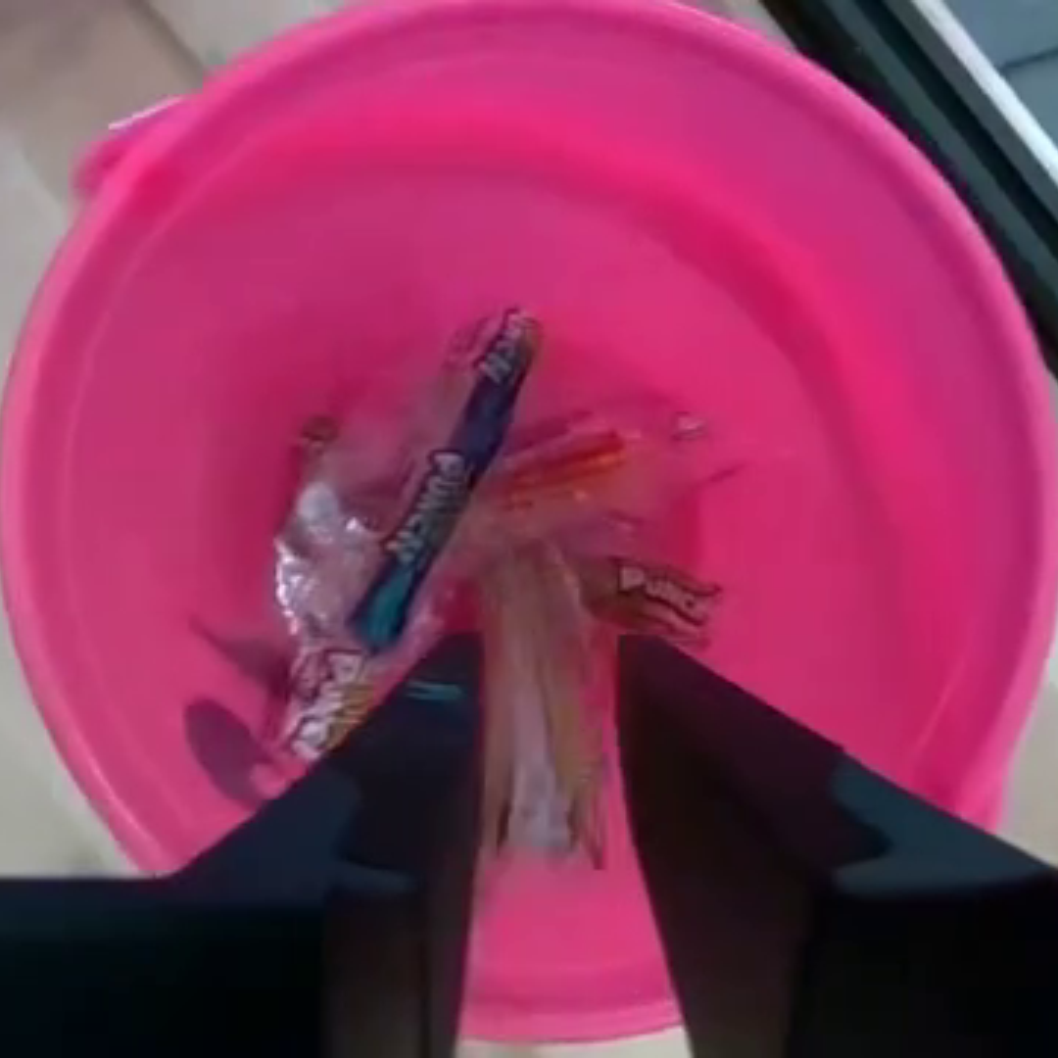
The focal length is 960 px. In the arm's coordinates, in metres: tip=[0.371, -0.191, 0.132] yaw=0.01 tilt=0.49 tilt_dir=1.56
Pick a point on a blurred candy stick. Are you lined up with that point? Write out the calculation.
Blurred candy stick: pixel (542, 721)
Spot straight below the gripper: (521, 668)
Offset right in the picture: about 0.005 m
Offset up in the picture: about -0.012 m
Picture right, in the arm's axes = (cos(yaw), sin(yaw)) = (cos(0.01), sin(0.01)) = (1.000, 0.010)
Picture up, in the arm's axes = (-sin(yaw), cos(yaw)) = (-0.010, 1.000)
Move = offset right * picture right + offset up * picture up = 0.005 * (1.000, 0.010) + (-0.012) * (-0.010, 1.000) = (0.005, -0.012) m
Goal = tip + move = (0.371, -0.191) + (0.005, -0.012) = (0.376, -0.203) m
Length of the move = sqrt(0.005^2 + (-0.012)^2) = 0.013 m
Lined up (within 0.02 m)? 0.013 < 0.02, so yes
